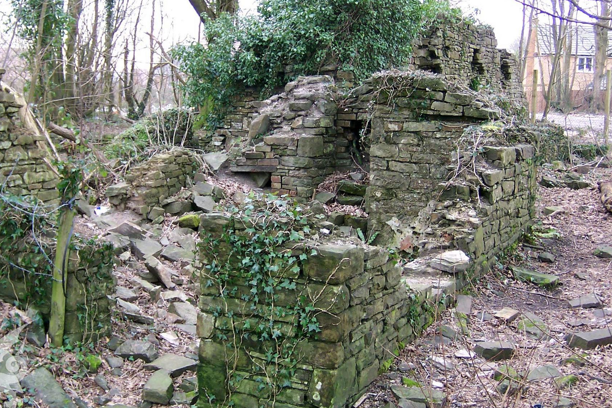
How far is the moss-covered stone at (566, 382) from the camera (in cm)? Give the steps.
Endpoints: (555, 385), (578, 377)
True span ≈ 18.3 cm
Span in pixels = √((578 − 555)² + (385 − 377)²) = 24 px
Focal length ≈ 540 px
Depth = focal length × true span / span in pixels = 540 × 18.3 / 24 = 411.8 cm
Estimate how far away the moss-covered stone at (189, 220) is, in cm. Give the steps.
Endpoints: (178, 221), (200, 221)
True span ≈ 36.6 cm
Span in pixels = 200 − 178 = 22 px
Depth = focal length × true span / span in pixels = 540 × 36.6 / 22 = 898.4 cm
